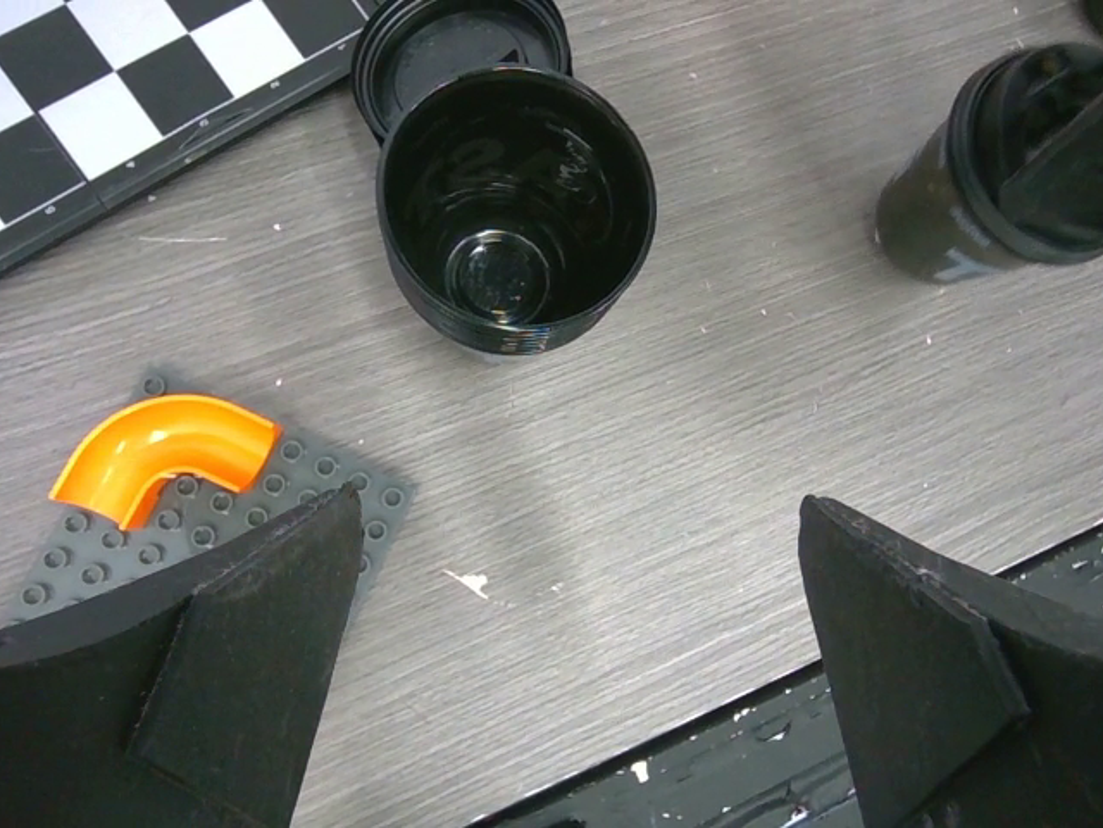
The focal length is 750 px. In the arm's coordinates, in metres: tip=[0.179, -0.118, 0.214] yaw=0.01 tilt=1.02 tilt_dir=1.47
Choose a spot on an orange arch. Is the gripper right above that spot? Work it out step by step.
Orange arch: pixel (181, 432)
Going straight down, the gripper lands at: (505, 517)
Error right in the image ≈ -0.135 m
Error up in the image ≈ 0.033 m
Image right, in the arm's axes = (cos(yaw), sin(yaw)) = (cos(0.01), sin(0.01)) = (1.000, 0.010)
Image up, in the arm's axes = (-sin(yaw), cos(yaw)) = (-0.010, 1.000)
Move = error right · image right + error up · image up = -0.135 · (1.000, 0.010) + 0.033 · (-0.010, 1.000) = (-0.135, 0.032) m
New position = tip + move = (0.179, -0.118) + (-0.135, 0.032) = (0.044, -0.086) m
Distance to move = √((-0.135)² + 0.032²) = 0.139 m
Lined up (within 0.02 m)? 0.139 ≥ 0.02, so no
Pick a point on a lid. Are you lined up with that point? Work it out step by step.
Lid: pixel (431, 38)
Going straight down, the gripper lands at: (505, 517)
Error right in the image ≈ -0.039 m
Error up in the image ≈ 0.206 m
Image right, in the arm's axes = (cos(yaw), sin(yaw)) = (cos(0.01), sin(0.01)) = (1.000, 0.010)
Image up, in the arm's axes = (-sin(yaw), cos(yaw)) = (-0.010, 1.000)
Move = error right · image right + error up · image up = -0.039 · (1.000, 0.010) + 0.206 · (-0.010, 1.000) = (-0.041, 0.206) m
New position = tip + move = (0.179, -0.118) + (-0.041, 0.206) = (0.138, 0.088) m
Distance to move = √((-0.041)² + 0.206²) = 0.210 m
Lined up (within 0.02 m)? 0.210 ≥ 0.02, so no
